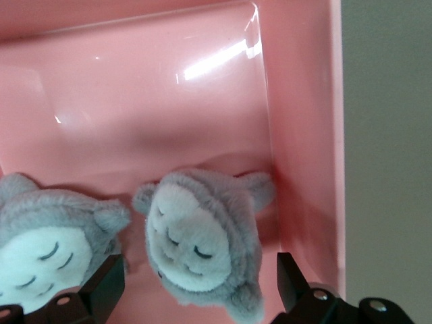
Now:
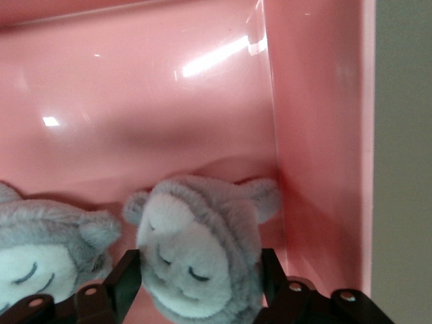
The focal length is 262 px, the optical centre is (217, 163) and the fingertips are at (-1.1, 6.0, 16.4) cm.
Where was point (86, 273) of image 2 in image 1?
[99, 255]
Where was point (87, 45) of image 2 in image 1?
[100, 52]
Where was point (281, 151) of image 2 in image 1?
[274, 148]
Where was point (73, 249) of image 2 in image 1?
[89, 232]
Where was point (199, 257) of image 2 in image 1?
[204, 237]
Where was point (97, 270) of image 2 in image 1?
[108, 253]
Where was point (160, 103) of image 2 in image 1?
[166, 104]
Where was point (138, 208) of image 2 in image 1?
[146, 198]
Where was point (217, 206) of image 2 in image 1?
[218, 195]
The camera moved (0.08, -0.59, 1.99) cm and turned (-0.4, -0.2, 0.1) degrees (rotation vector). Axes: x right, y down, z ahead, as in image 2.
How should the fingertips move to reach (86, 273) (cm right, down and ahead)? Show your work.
Same point in image 1: (99, 255)
Lens distortion: small
With the camera's turn undone = (99, 255) rotated by (0.4, 0.2, -0.1) degrees = (101, 253)
Parallax in y = 253 − 273 = -20 px
Pixels from centre = 253 − 163 = 90 px
Depth = (focal length × move down − pixels from centre × move ahead) ÷ parallax = (262 × (-0.59) − 90 × 1.99) ÷ (-20) = (-154.58 − 179.1) ÷ (-20) = -333.68 ÷ (-20) = 16.7 cm
Right of the camera ≈ -8.5 cm
Down from the camera ≈ 7.1 cm
Offset = (right, down, depth) − fingertips = (-8.5, 7.1, 16.7) − (-1.1, 6.0, 16.4) = (-7.4, 1.1, 0.3) cm
Between the fingers? no
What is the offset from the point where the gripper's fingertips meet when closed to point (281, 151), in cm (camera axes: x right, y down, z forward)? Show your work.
Same point in image 1: (274, 148)
Lens distortion: small
With the camera's turn undone = (274, 148) rotated by (0.4, 0.2, -0.1) degrees = (275, 146)
Parallax in x = 275 − 281 = -6 px, too small to triangulate
Estimated depth ≈ 17.8 cm
Right of the camera = (x − centre x) × depth ÷ focal length = (281 − 217) × 17.8 ÷ 262 = 4.3 cm
Down from the camera = (y − centre y) × depth ÷ focal length = (151 − 163) × 17.8 ÷ 262 = -0.8 cm
Offset = (right, down, depth) − fingertips = (4.3, -0.8, 17.8) − (-1.1, 6.0, 16.4) = (5.4, -6.8, 1.4) cm
Between the fingers? no
